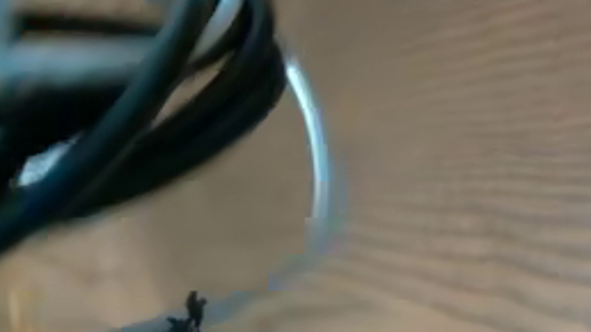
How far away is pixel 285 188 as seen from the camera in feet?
1.135

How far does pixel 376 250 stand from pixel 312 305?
0.061 m

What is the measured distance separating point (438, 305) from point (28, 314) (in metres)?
0.692

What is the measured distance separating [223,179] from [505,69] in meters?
0.211

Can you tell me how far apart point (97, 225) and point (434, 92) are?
415mm

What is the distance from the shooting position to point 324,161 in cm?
31.3

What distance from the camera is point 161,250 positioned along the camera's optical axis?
1.611ft

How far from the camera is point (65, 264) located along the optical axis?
703mm

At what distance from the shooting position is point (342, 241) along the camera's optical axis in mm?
309

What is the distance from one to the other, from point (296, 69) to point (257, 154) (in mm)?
58

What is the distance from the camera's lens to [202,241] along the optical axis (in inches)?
17.14

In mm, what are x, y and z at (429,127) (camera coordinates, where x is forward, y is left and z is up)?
(251, -46, 13)

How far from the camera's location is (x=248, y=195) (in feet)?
1.236

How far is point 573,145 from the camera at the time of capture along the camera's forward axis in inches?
7.84

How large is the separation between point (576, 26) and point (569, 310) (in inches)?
3.23

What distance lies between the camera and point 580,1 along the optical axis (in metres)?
0.190

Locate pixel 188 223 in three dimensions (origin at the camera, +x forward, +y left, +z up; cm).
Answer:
(44.9, 6.0, -3.2)

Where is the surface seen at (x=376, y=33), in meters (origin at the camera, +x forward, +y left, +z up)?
(0.270, -0.030, 0.049)
